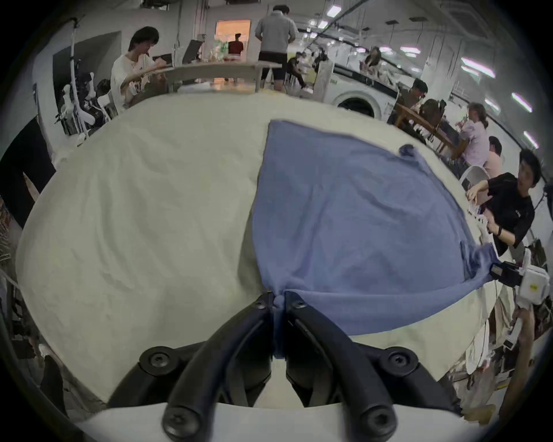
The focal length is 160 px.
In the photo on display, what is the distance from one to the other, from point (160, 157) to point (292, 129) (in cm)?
30.4

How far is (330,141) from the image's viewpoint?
35.4cm

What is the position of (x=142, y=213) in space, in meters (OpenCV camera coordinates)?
(-0.185, -0.012, 0.177)

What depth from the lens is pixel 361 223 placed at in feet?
0.692

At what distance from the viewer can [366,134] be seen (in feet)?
1.677

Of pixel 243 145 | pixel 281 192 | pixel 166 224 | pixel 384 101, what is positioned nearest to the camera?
pixel 166 224

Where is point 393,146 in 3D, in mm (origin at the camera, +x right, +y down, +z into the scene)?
(482, -311, 517)

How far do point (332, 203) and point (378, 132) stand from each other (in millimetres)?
680

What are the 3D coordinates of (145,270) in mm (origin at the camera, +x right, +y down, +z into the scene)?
(-150, 56, 143)

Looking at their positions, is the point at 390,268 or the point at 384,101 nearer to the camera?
the point at 390,268

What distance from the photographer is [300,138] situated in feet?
1.108

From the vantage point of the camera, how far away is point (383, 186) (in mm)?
264

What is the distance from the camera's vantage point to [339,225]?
203 millimetres

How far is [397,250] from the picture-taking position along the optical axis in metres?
0.194

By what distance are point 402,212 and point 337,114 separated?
0.607 m

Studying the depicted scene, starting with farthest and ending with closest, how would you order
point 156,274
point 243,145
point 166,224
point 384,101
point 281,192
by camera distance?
1. point 384,101
2. point 243,145
3. point 281,192
4. point 166,224
5. point 156,274

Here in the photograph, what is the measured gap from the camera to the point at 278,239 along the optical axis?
18.3 cm

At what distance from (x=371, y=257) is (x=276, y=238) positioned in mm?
122

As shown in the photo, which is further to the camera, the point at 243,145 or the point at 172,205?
the point at 243,145

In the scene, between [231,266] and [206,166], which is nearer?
[231,266]

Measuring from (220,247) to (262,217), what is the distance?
64 mm

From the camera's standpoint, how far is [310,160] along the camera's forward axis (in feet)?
0.957

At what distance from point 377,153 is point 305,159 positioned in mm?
240
